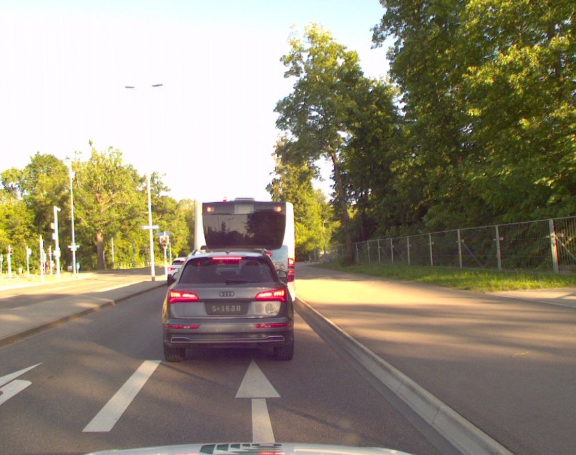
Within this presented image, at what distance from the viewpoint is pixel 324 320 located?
1056 centimetres

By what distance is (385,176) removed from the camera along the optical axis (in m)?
39.8

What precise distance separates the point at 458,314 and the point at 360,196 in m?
38.9

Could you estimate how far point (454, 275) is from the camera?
65.2 ft

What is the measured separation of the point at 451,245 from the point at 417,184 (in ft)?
31.0

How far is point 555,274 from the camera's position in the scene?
16446 millimetres

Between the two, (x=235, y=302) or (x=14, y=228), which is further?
(x=14, y=228)

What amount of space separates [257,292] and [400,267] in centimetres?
2271

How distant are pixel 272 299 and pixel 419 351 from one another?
6.84ft

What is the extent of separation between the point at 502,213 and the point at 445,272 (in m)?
5.54

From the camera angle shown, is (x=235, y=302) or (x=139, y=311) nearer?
(x=235, y=302)

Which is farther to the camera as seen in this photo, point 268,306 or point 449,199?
point 449,199

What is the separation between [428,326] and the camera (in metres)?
8.91

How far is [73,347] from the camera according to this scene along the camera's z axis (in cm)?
819

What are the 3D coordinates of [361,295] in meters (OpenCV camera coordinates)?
(2.11, 2.04, 15.20)

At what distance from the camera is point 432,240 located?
29476 millimetres

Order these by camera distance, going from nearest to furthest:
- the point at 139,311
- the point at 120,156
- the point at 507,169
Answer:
the point at 139,311, the point at 507,169, the point at 120,156

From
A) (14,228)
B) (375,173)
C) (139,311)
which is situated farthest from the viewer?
(14,228)

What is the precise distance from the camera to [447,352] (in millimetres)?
6732

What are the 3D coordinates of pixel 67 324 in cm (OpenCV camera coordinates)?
(-516, 223, 1108)

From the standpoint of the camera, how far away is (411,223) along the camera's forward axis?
42310 mm

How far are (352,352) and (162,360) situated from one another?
9.39 feet

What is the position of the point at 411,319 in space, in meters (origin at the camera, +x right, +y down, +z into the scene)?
(2.31, 1.76, 9.85)
